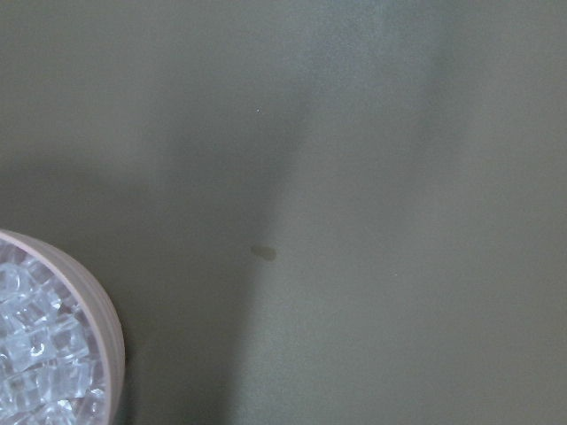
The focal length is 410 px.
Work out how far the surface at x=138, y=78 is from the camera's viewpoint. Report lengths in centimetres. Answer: Around 33.9 cm
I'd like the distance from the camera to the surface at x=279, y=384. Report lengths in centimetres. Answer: Around 34.4 cm
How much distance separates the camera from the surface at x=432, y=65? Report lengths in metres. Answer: Around 0.335 m
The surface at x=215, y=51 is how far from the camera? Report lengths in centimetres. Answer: Around 33.7 cm
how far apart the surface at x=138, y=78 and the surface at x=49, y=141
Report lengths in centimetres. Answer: Around 9.2 cm
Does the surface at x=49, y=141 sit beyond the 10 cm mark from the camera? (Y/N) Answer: Y
